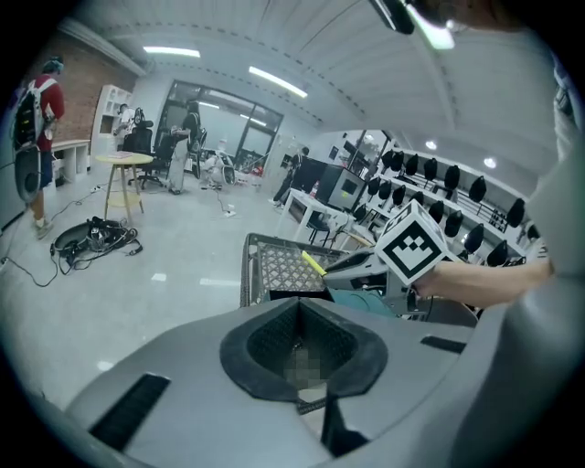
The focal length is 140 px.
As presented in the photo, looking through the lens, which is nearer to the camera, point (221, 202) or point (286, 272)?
point (286, 272)

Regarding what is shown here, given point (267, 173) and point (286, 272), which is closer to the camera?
point (286, 272)

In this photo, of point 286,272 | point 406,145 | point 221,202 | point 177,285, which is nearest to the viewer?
point 286,272

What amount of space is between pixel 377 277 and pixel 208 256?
1388mm

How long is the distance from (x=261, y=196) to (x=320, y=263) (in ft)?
10.422

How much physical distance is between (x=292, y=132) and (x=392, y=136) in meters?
5.048

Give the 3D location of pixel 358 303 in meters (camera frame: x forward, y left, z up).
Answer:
(0.370, -0.192, -0.215)

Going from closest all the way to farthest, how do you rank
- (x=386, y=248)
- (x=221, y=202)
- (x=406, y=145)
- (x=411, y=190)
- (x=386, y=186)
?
(x=386, y=248) < (x=411, y=190) < (x=386, y=186) < (x=221, y=202) < (x=406, y=145)

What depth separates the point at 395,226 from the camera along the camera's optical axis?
14.9cm

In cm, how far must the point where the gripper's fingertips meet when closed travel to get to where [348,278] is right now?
12.6

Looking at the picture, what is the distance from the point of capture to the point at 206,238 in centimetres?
137.6

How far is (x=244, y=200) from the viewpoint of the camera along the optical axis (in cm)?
280.7

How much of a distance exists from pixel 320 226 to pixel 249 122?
3.770m

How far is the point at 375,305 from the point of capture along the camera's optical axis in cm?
38.7

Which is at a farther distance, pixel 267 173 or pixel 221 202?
pixel 267 173

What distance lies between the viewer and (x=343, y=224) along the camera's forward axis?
5.539 feet

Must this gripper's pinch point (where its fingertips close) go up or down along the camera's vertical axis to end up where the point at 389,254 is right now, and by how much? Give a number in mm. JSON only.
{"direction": "up", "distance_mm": 27}

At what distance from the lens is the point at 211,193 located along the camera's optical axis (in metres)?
2.493

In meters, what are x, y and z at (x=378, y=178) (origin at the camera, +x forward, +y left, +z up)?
(1.574, -1.088, 0.711)

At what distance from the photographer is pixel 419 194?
111.9cm

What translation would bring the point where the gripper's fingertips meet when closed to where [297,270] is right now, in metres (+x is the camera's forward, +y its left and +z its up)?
(0.428, -0.001, -0.094)

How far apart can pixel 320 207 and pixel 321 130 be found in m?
3.981

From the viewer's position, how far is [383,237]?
161 mm

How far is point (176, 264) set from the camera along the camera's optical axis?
933 mm

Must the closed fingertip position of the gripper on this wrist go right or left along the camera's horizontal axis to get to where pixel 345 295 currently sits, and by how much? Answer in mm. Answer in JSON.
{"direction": "right", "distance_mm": 144}

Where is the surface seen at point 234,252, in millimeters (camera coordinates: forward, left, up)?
(1384, 644, -209)

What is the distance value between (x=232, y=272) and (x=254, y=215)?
4.593 ft
